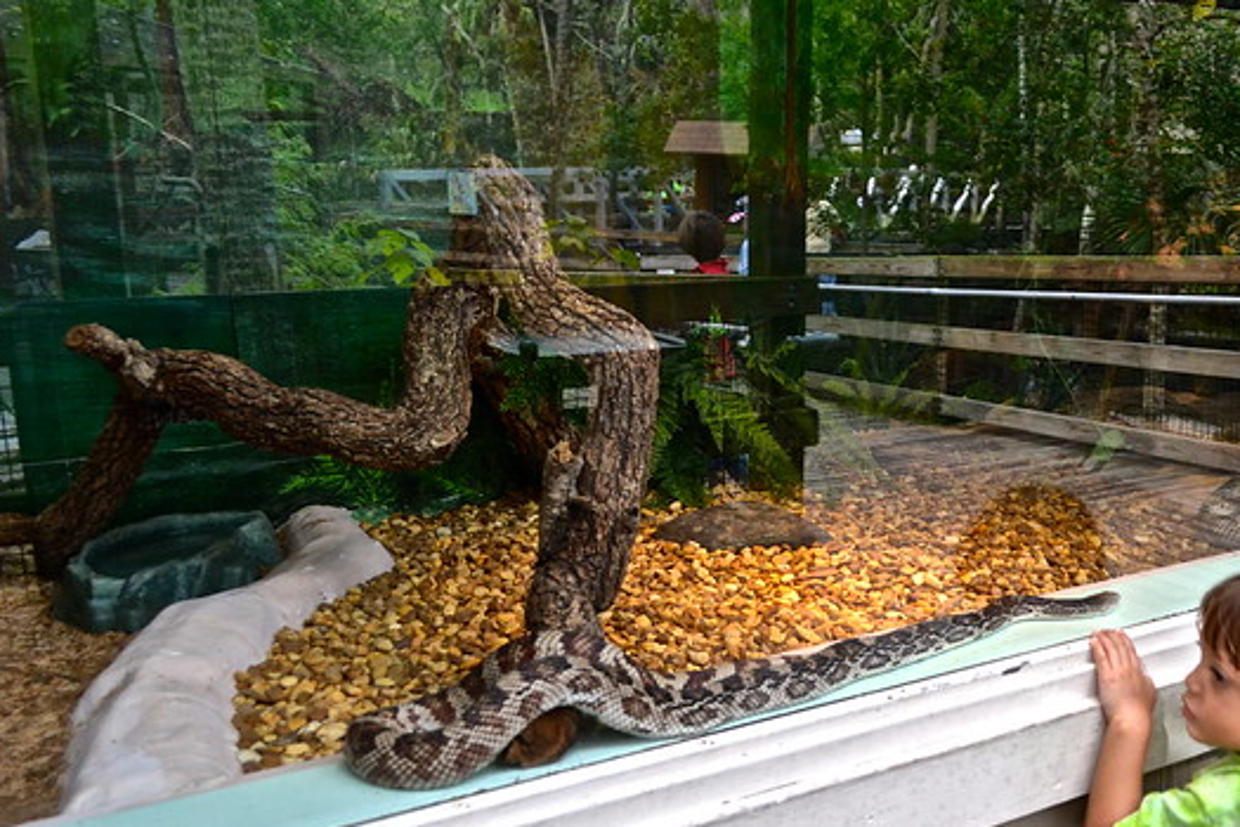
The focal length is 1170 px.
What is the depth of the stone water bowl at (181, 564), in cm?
199.3
